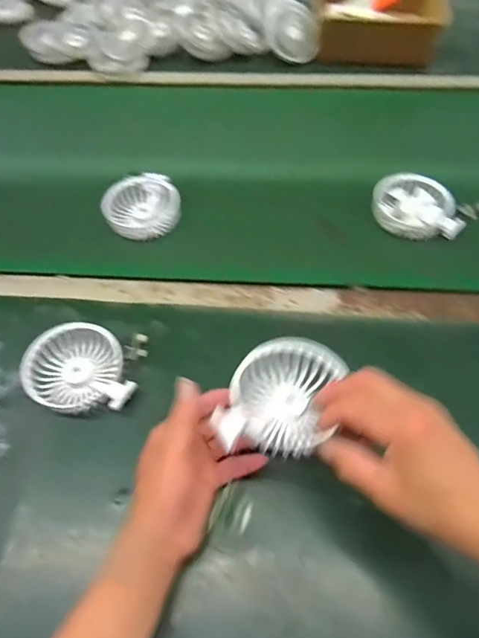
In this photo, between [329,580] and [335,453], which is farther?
[329,580]

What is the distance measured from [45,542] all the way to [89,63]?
0.734m

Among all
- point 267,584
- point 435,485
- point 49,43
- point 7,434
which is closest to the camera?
point 435,485

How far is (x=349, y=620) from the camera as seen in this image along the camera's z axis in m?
0.390

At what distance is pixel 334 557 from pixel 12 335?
1.290 ft

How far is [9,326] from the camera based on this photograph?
1.722 feet

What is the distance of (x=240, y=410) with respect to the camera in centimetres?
35.4

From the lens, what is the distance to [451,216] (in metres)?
0.566

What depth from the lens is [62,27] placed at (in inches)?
31.76

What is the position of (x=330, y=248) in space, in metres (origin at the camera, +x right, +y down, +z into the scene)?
(0.117, -0.091, 0.603)

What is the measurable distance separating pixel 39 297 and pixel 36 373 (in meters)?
0.114

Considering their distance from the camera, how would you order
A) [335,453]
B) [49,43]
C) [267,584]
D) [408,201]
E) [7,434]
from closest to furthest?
[335,453] → [267,584] → [7,434] → [408,201] → [49,43]

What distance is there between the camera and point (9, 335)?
0.516 m

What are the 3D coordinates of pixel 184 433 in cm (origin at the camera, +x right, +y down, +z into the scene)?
(-4.4, 9.1, 37.4)

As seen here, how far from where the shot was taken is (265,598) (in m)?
0.381

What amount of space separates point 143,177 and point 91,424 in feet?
1.103

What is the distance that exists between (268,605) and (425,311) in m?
0.333

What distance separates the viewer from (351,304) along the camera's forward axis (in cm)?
52.9

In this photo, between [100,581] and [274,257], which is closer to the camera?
[100,581]

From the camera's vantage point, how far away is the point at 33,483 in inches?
17.15

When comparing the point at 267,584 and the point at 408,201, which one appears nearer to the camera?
the point at 267,584

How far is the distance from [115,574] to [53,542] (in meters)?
0.104

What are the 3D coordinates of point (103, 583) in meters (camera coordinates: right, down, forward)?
(-0.097, 0.188, 0.340)
